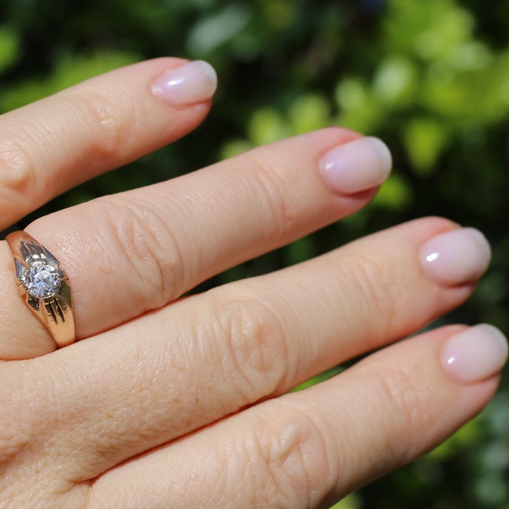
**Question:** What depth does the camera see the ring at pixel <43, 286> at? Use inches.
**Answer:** 6.9 in

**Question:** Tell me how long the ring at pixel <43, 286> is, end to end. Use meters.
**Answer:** 0.019 m

